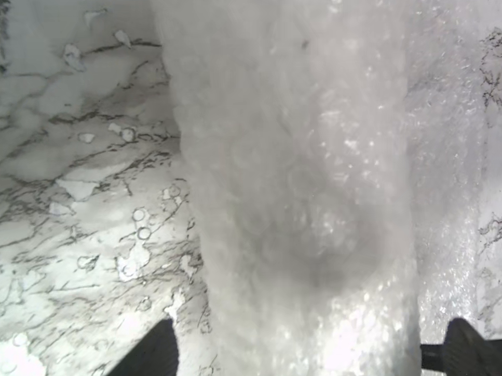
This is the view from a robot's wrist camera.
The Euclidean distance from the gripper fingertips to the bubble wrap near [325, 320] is 1.4 cm.
